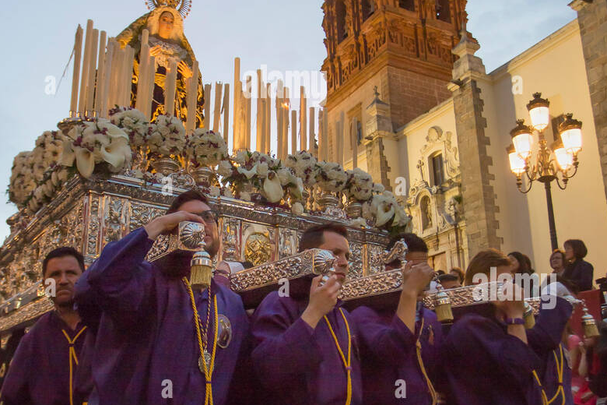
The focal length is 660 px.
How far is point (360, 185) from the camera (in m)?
6.328
